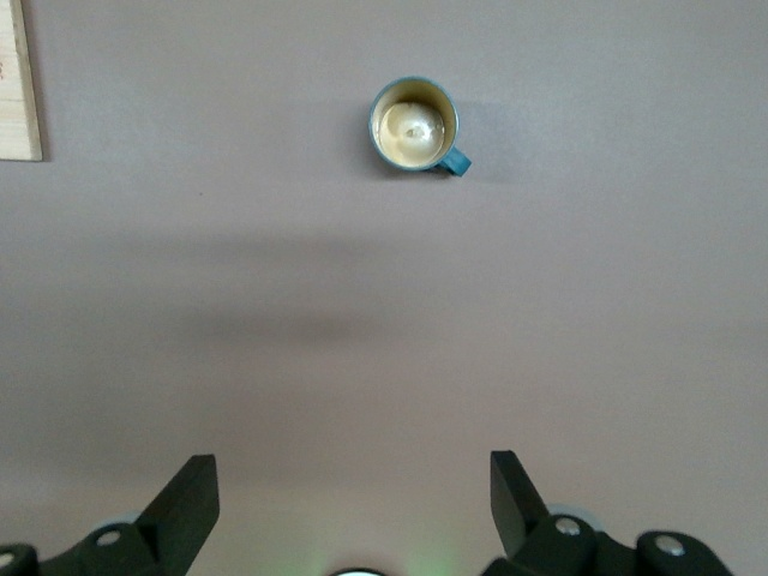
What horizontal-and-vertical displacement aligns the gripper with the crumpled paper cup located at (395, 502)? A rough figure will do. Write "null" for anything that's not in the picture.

null

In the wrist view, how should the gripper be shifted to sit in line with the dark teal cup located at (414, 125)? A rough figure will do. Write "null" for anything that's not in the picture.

You point straight at the dark teal cup located at (414, 125) after moving 4 cm right and 20 cm up.

